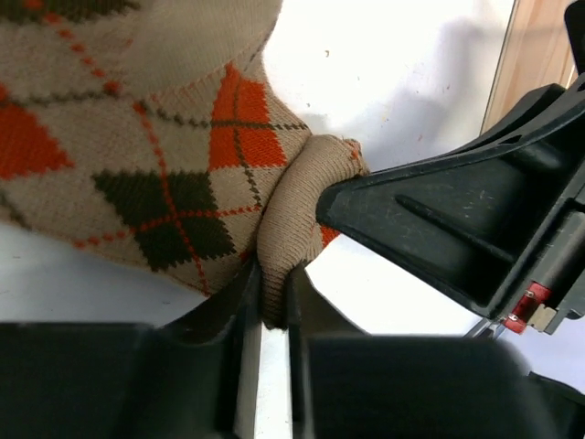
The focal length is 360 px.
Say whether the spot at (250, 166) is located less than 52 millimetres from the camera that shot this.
No
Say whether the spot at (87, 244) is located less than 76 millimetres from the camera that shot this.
No
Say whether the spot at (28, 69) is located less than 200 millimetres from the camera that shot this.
Yes
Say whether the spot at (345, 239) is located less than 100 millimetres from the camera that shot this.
No
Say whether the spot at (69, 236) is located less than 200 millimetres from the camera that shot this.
Yes
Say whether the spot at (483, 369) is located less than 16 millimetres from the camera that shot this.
No
